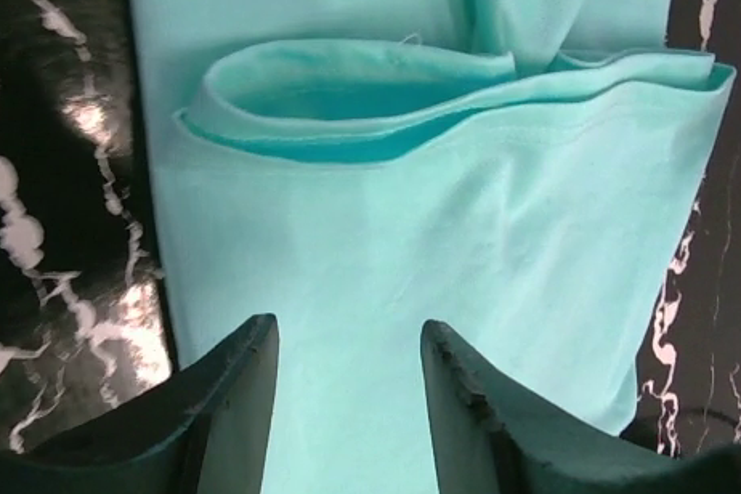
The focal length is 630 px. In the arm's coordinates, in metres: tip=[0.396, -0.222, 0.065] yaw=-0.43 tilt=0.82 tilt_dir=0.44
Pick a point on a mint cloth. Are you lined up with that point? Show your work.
Mint cloth: at (424, 111)
Spot straight below the gripper: (276, 292)
Offset right in the image ≈ 0.035 m
Offset up in the image ≈ 0.050 m
Image right, in the arm's axes = (cos(yaw), sin(yaw)) = (cos(-0.43), sin(-0.43)) = (0.909, -0.417)
Image up, in the arm's axes = (-sin(yaw), cos(yaw)) = (0.417, 0.909)
Move = offset right · image right + offset up · image up = 0.035 · (0.909, -0.417) + 0.050 · (0.417, 0.909) = (0.053, 0.031) m
Target = tip + move = (0.396, -0.222) + (0.053, 0.031) = (0.449, -0.191) m
Distance to move = √(0.053² + 0.031²) = 0.061 m
Lined up (within 0.02 m)? 0.061 ≥ 0.02, so no
